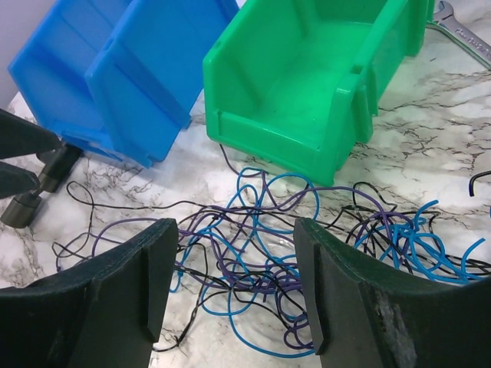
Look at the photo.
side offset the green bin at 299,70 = right: 5.7cm
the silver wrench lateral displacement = right: 17.0cm
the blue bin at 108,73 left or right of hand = left
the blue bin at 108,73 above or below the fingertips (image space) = above
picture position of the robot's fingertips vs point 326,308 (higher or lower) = higher
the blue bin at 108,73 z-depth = 23.4cm
